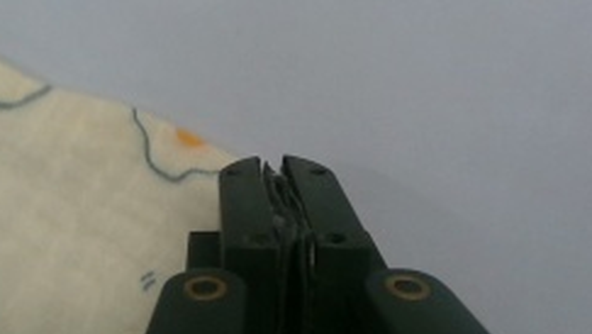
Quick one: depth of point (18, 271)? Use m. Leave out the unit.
0.100
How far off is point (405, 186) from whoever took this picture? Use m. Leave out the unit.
0.128
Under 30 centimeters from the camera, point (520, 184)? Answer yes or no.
Yes
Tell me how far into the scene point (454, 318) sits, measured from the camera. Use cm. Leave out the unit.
6.7
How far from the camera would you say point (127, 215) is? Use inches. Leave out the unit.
4.2
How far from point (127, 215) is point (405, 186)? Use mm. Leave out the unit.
64
